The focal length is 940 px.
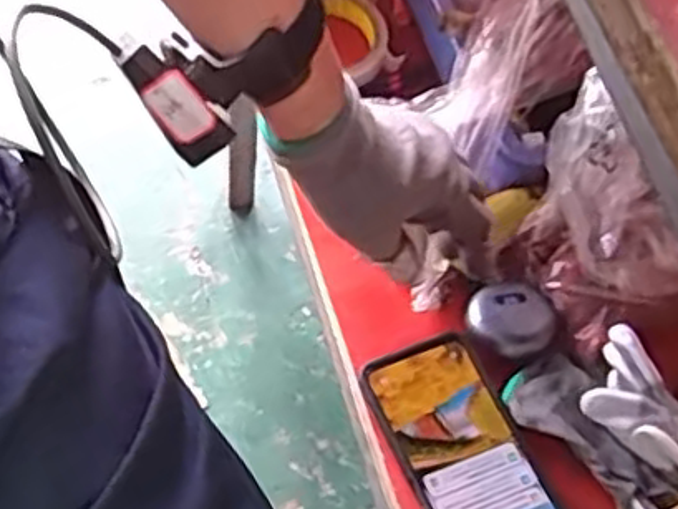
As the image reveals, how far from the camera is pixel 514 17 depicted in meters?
0.620

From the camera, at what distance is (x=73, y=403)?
12.70 inches

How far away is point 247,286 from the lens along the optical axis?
1.009m

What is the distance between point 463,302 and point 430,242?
54 mm

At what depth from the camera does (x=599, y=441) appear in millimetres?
612

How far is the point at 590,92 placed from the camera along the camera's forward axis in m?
0.563

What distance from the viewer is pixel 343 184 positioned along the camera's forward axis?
1.721 feet

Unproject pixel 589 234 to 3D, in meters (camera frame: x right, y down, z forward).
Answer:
(0.149, -0.010, 0.607)

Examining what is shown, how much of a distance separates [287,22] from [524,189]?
0.296 m

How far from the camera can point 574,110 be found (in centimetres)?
57.4

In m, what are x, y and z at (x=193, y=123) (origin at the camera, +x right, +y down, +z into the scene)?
(-0.074, -0.064, 0.472)

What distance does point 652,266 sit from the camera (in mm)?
633

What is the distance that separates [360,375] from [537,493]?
0.441ft

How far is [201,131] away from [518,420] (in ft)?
0.941

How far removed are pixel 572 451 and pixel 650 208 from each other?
158mm

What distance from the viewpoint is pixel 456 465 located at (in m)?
0.601

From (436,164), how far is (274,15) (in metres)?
0.142

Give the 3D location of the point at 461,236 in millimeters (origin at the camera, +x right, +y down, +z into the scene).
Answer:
(68, -9, 564)
